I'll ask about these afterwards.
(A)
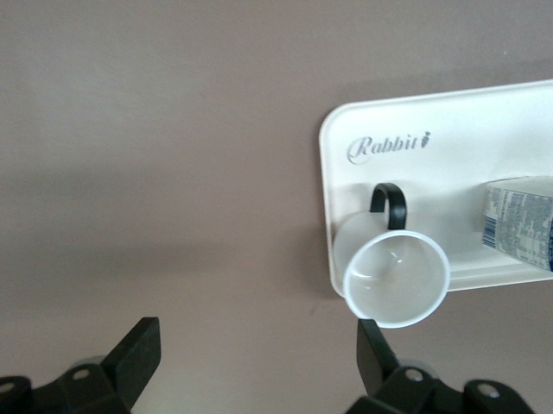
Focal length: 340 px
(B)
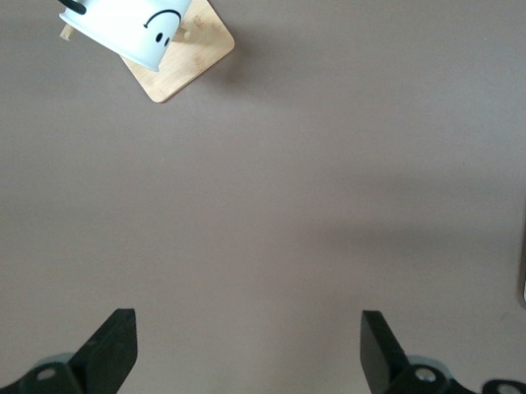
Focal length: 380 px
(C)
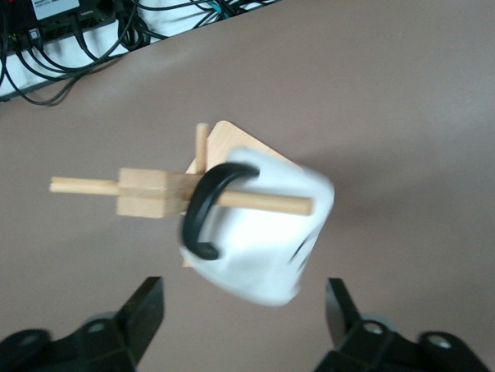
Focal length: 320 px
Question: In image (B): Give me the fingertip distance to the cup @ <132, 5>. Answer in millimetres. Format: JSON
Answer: {"estimate_mm": 269}

